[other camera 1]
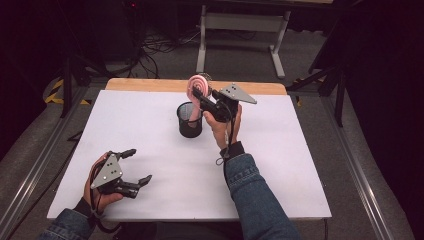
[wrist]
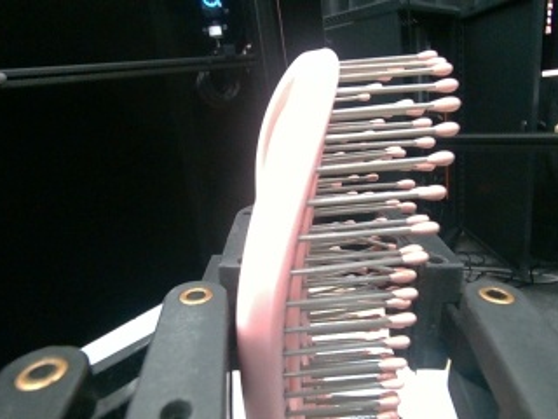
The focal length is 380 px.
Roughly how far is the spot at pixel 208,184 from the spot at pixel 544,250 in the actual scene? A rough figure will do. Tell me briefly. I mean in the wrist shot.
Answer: Approximately 5 feet.
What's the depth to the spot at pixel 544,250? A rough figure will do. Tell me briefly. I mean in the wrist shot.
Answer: 5 feet, roughly.
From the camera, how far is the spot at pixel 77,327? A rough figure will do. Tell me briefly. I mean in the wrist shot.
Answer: Around 4 feet.
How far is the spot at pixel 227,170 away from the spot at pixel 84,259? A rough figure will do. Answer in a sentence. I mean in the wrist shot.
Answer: The distance is about 2 feet.
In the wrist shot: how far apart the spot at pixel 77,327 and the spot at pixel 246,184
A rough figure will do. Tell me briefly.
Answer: About 2 feet, straight-line.
